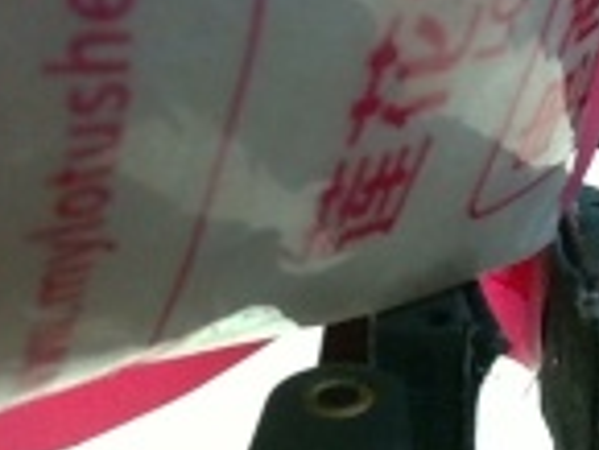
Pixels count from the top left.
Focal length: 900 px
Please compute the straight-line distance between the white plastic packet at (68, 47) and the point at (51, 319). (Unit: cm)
2.1 cm
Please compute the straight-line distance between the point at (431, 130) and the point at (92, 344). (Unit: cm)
3.0 cm
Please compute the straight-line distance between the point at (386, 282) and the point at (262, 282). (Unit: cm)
1.3 cm
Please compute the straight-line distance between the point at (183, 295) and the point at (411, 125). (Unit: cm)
2.2 cm
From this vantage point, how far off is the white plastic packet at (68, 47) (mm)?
53 mm
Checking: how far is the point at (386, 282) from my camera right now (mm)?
81 mm
